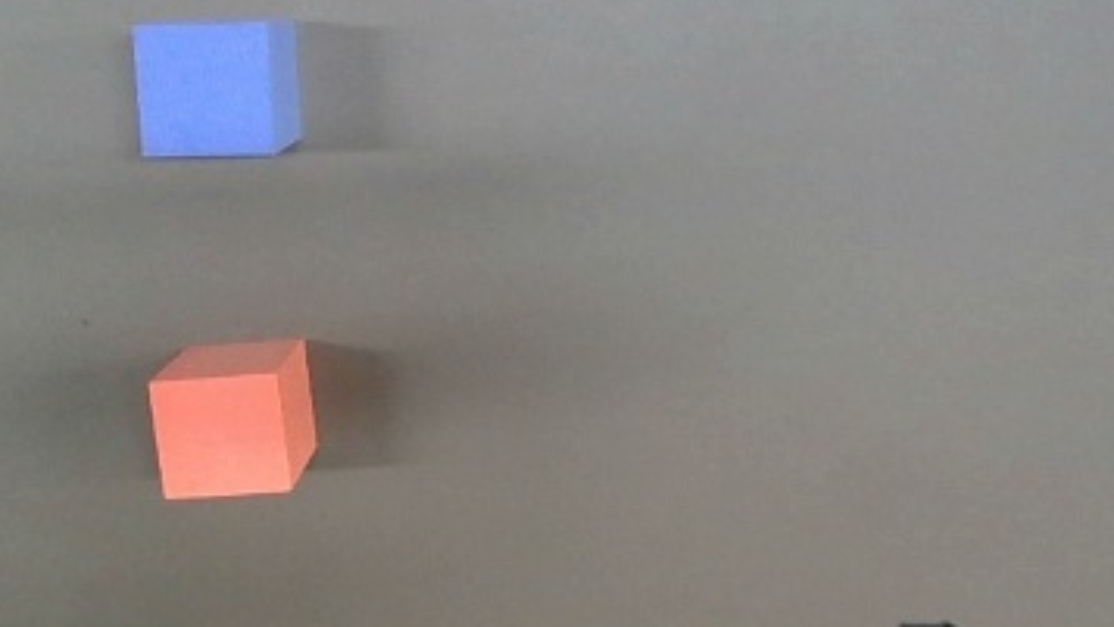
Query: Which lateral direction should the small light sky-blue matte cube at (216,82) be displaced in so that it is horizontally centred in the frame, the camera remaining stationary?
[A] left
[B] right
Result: B
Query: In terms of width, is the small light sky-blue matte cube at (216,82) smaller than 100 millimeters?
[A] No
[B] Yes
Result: B
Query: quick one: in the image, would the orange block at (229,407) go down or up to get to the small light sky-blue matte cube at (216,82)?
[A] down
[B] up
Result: B
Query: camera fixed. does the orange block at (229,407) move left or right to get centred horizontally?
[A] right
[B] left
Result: A
